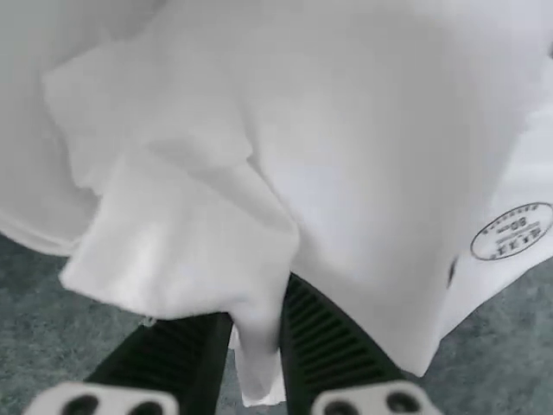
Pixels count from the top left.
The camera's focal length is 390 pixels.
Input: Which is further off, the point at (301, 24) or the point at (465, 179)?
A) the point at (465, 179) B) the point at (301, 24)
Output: A
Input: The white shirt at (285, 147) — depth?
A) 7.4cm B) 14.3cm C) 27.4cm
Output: B
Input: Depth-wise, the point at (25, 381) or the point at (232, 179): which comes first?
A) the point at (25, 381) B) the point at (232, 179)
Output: B
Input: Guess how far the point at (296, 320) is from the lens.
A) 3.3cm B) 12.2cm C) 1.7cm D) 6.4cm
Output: B
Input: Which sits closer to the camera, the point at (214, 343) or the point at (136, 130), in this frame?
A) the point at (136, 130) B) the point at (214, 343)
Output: B
